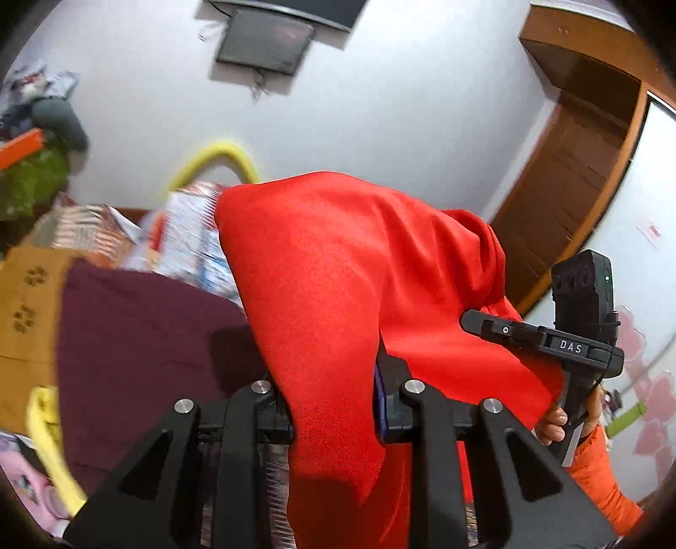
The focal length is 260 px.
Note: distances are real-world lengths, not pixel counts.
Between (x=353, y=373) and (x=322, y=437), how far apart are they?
2.7 centimetres

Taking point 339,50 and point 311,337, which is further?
point 339,50

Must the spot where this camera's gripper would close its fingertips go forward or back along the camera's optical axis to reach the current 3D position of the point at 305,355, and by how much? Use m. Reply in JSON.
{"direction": "back", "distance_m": 0.039}

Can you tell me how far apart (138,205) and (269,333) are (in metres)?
1.597

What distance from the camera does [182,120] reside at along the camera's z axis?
936 millimetres

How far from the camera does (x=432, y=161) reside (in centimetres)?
152.7

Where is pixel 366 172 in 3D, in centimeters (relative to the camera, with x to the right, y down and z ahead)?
(17.0, -60.2, 147.2)

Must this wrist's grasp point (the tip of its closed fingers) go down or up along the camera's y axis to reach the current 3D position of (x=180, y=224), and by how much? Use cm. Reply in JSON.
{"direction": "up", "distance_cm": 13.8}

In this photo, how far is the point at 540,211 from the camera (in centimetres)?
150.4

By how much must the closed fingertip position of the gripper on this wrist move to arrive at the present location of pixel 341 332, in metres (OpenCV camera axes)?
(0.001, -0.011, -0.031)

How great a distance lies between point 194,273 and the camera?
45.0 centimetres

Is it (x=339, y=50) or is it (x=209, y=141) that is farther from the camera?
(x=209, y=141)

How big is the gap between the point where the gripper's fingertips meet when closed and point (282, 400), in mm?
52

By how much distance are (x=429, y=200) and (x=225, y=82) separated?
152.4 centimetres

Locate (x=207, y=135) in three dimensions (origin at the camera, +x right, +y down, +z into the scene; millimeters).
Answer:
(-657, -685, 1046)

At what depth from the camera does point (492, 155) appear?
5.232 ft

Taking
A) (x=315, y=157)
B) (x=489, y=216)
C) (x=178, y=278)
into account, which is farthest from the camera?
(x=489, y=216)

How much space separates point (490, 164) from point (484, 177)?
0.420ft

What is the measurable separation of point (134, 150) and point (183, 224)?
39.54 inches

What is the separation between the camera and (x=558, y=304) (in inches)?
8.21

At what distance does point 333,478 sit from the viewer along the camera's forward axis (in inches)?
2.71

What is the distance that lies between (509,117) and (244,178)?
1.915 meters

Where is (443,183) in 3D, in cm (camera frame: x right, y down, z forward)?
(75.2, -63.6, 167.7)

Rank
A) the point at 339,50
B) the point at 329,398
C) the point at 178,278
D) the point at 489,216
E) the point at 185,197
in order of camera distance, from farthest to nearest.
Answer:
the point at 489,216 > the point at 339,50 > the point at 185,197 > the point at 178,278 > the point at 329,398

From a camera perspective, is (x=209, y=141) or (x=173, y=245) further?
(x=209, y=141)

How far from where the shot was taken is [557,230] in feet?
4.482

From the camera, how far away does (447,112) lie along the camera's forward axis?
1.284 m
